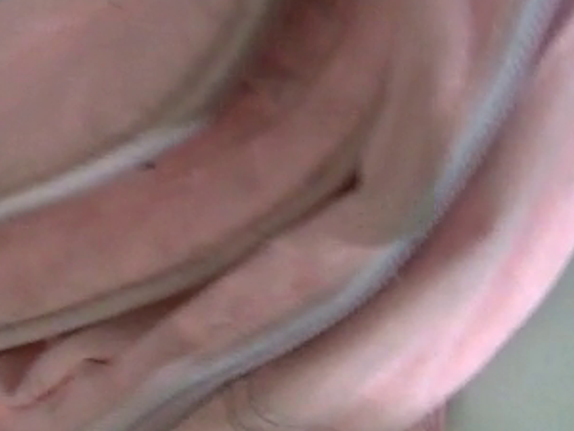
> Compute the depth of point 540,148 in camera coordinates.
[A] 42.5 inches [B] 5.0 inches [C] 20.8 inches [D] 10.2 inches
B
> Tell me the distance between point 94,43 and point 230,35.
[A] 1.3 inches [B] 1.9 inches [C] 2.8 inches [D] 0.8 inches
A
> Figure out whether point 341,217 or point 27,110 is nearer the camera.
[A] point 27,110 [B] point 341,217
B
